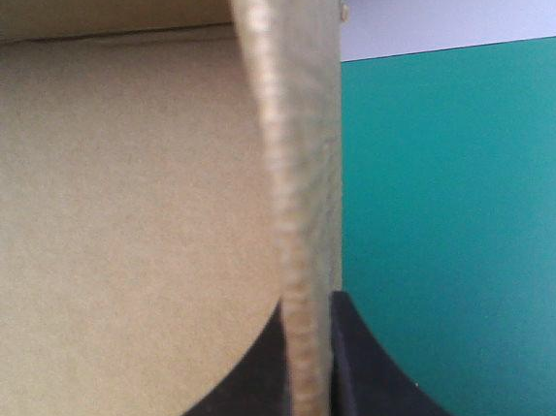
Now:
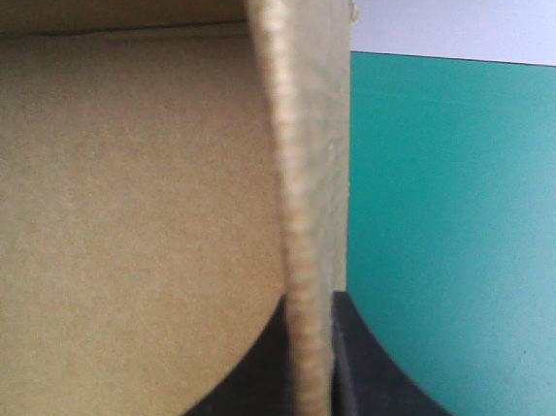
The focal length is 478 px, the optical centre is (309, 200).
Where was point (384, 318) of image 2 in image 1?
[402, 247]
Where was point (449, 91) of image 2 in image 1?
[441, 76]
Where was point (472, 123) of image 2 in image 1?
[457, 97]
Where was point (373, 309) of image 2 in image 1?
[394, 243]
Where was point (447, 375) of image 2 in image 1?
[445, 276]
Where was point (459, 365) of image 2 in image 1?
[453, 268]
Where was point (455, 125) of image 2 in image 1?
[446, 101]
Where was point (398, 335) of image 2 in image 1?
[412, 256]
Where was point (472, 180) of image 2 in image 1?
[458, 139]
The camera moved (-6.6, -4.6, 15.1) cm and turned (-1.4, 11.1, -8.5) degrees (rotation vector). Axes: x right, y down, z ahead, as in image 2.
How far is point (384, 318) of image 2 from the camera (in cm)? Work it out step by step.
In image 1: (402, 247)
Lens distortion: small
Corrected for the turn = (402, 247) rotated by (1.4, -11.1, 8.5) degrees = (302, 241)
Shift in x = 302 − 384 = -82 px
Pixels from centre = 302 − 309 = -7 px
Depth = (focal length × move right − pixels from centre × move ahead) / shift = (478 × (-6.6) − (-7) × 15.1) / (-82) = (-3154.8 − (-105.7)) / (-82) = -3049.1 / (-82) = 37.2 cm
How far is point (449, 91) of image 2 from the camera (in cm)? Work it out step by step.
In image 1: (441, 76)
Lens distortion: small
Corrected for the turn = (441, 76) rotated by (1.4, -11.1, 8.5) degrees = (363, 82)
Shift in x = 363 − 449 = -86 px
Pixels from centre = 363 − 309 = 54 px
Depth = (focal length × move right − pixels from centre × move ahead) / shift = (478 × (-6.6) − 54 × 15.1) / (-86) = (-3154.8 − 815.4) / (-86) = -3970.2 / (-86) = 46.2 cm
